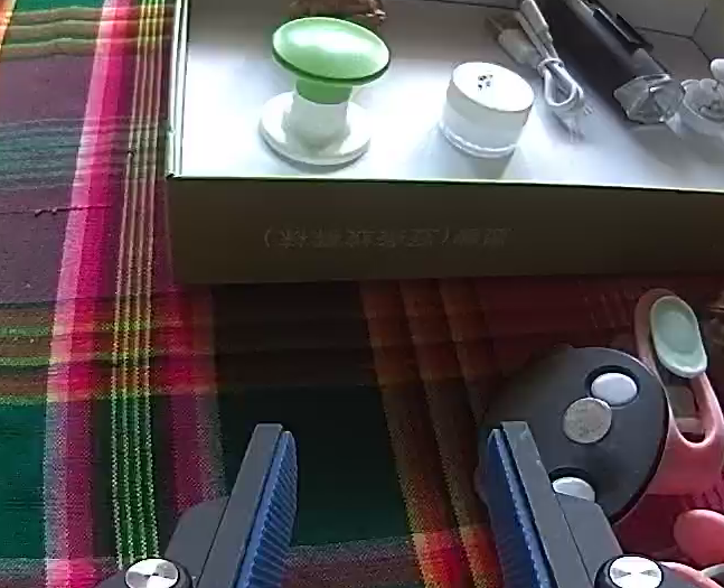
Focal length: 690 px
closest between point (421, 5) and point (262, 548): point (262, 548)
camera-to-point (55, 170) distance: 0.18 meters
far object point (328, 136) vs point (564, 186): point (328, 136)
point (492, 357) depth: 0.17 meters
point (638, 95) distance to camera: 0.22 meters
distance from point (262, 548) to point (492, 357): 0.09 meters
